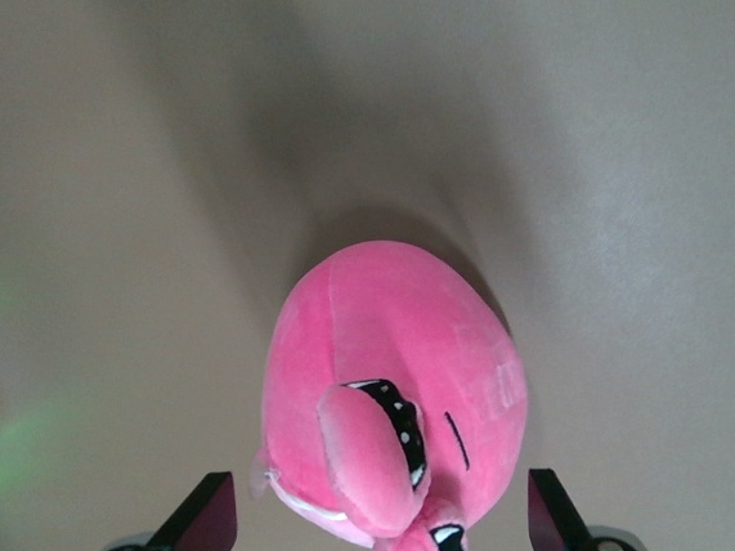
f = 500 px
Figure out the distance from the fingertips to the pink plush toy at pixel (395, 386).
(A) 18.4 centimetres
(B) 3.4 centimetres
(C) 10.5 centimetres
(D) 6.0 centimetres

(D)

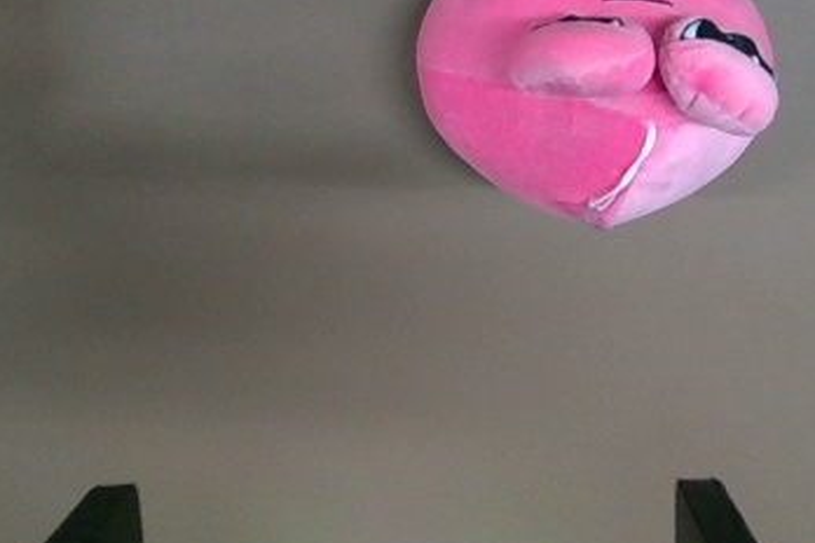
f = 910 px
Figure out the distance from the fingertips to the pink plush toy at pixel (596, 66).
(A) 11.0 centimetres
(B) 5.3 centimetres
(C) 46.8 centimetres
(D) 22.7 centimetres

(D)

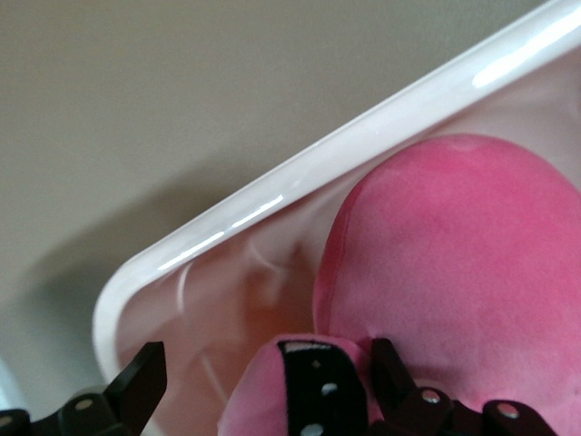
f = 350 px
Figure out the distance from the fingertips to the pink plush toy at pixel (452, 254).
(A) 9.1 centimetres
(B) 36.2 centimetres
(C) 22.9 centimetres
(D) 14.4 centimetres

(A)

